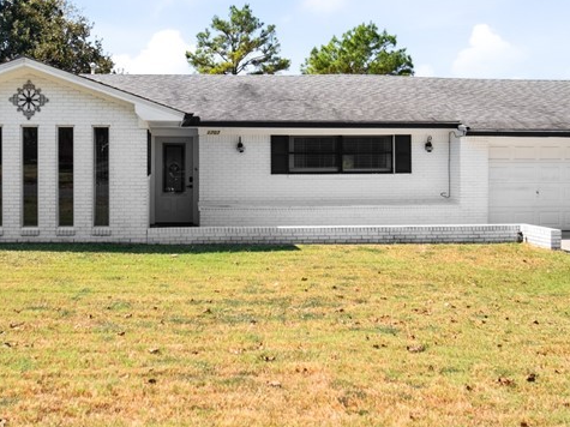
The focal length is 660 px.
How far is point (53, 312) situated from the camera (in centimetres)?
797

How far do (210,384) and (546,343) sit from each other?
3855 mm

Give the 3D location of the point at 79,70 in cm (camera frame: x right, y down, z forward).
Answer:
(-1196, -831, 3641)

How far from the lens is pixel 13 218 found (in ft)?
45.0

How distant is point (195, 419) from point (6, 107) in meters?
10.5

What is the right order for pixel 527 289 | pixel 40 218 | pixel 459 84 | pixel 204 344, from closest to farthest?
1. pixel 204 344
2. pixel 527 289
3. pixel 40 218
4. pixel 459 84

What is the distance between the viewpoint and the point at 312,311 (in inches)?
340

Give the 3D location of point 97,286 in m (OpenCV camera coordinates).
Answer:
(-2.79, 1.06, 9.64)

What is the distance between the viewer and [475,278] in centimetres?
1137

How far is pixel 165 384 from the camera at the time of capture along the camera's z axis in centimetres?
573

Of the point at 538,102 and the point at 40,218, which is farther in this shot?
the point at 538,102

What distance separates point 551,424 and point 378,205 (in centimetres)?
1171

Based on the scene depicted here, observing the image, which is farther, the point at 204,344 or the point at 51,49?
the point at 51,49

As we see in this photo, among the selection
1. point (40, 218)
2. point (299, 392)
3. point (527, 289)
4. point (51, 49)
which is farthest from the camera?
point (51, 49)

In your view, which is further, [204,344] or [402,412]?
[204,344]

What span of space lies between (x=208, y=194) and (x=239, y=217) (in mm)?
1075

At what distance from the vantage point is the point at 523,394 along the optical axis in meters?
5.99

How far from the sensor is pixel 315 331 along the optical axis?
25.1ft

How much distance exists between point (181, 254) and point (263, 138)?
521cm

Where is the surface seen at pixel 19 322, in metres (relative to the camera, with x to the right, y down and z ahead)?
(-3.07, 1.25, 7.46)

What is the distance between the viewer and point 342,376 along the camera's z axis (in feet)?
20.3

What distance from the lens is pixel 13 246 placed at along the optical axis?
43.2 ft

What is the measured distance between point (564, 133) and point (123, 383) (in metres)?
15.1
